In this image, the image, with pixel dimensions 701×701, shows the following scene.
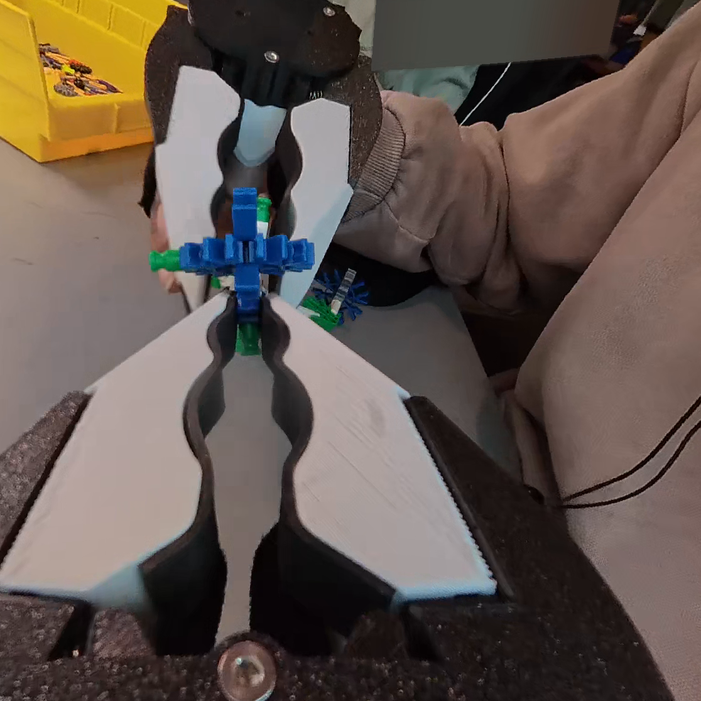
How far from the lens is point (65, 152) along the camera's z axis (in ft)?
1.187

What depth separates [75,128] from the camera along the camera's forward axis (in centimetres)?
34.5

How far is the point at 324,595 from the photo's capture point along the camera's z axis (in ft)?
0.239

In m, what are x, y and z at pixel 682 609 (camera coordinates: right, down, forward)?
(0.118, 0.097, 0.216)

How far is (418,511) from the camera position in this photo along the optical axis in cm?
7.7

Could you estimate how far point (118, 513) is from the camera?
68mm

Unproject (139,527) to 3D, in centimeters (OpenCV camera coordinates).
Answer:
(-3.0, 2.5, 6.7)

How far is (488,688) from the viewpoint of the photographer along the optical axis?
0.054 metres

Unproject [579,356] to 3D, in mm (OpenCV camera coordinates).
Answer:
(112, 4, 291)

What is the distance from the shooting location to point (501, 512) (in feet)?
0.262

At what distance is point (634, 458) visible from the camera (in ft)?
0.817

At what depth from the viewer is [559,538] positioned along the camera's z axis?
0.077 m
